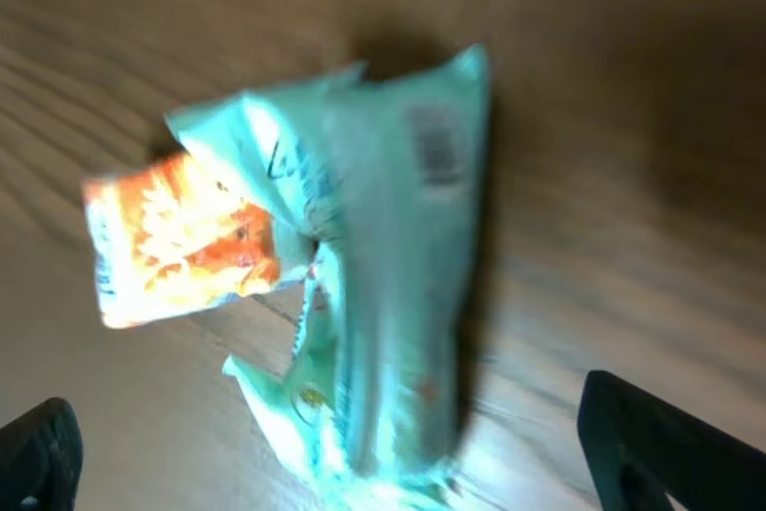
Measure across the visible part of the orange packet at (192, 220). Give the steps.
Actual size: about 4.5 cm
Endpoints: (176, 156), (214, 307)
Apparent size = sqrt((214 - 176)^2 + (307 - 156)^2) = 156 px
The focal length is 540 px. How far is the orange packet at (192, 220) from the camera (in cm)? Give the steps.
Depth = focal length * actual size / apparent size = 540 * 4.5 / 156 = 15.6 cm
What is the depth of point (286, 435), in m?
0.13
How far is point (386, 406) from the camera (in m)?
0.12
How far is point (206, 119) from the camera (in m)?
0.13
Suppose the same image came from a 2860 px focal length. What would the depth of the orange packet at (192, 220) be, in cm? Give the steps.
Depth = focal length * actual size / apparent size = 2860 * 4.5 / 156 = 82.5 cm
